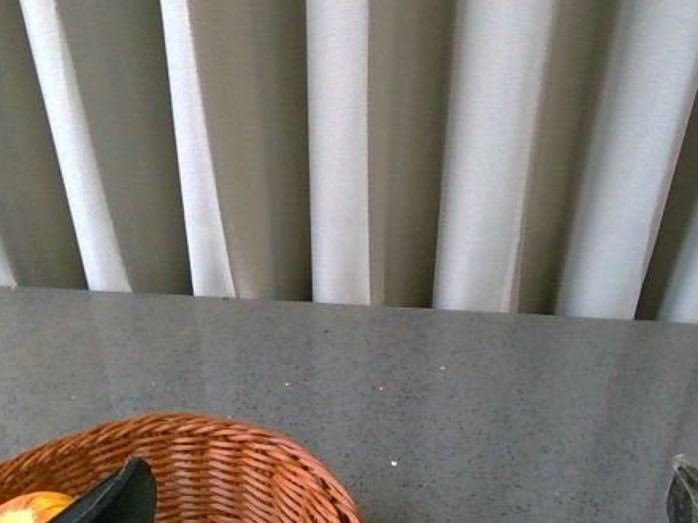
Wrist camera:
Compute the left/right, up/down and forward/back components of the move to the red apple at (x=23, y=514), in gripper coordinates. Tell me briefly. Shift 17.3 centimetres left, 16.2 centimetres down and 15.6 centimetres forward.
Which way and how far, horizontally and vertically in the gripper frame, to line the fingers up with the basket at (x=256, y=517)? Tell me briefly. Shift 6.5 centimetres left and 21.3 centimetres down.
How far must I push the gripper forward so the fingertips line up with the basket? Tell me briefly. 20.6 centimetres.
